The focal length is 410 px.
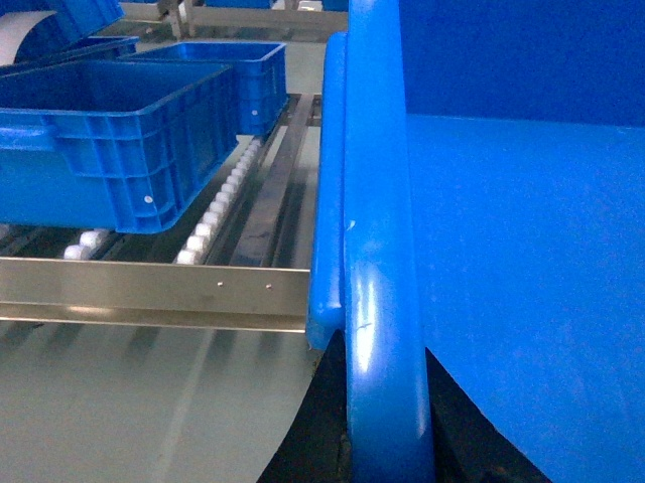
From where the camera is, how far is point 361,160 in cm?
9.5

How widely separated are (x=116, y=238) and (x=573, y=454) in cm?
62.7

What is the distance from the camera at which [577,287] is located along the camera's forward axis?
0.257 meters

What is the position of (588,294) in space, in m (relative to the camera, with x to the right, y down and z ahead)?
(0.159, 0.028, 0.255)

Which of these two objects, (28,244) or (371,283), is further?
(28,244)

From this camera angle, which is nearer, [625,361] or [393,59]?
[393,59]

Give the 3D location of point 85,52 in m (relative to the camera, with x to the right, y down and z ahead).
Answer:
(-0.582, -0.464, 0.962)

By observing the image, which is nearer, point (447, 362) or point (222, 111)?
point (447, 362)

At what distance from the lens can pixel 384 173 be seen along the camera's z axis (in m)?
0.093

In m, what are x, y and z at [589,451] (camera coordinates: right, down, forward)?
(0.130, 0.103, 0.207)

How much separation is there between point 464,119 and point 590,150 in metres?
0.096

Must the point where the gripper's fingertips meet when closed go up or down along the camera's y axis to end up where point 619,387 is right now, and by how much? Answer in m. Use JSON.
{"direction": "down", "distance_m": 0.055}

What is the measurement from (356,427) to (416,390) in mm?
12

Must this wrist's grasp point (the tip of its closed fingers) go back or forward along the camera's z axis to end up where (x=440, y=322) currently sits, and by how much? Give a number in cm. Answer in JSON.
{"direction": "forward", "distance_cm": 13.8}

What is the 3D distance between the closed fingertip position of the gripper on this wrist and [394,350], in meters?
0.027

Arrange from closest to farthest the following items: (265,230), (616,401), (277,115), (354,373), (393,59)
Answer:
(354,373) < (393,59) < (616,401) < (265,230) < (277,115)

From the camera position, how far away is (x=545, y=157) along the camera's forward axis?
0.997ft

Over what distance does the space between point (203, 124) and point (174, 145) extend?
0.438 ft

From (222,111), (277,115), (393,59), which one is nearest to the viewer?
(393,59)

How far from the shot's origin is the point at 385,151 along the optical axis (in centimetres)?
9.7

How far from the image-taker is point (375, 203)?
8.9 cm

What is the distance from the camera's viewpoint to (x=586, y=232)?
0.275 metres

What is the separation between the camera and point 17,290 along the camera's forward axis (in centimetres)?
51.4

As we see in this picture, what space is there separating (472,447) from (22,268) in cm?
59.3

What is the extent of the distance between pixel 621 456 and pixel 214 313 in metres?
0.410

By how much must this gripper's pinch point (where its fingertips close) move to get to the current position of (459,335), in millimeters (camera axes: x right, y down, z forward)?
(64, 27, 136)

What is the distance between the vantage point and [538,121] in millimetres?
318
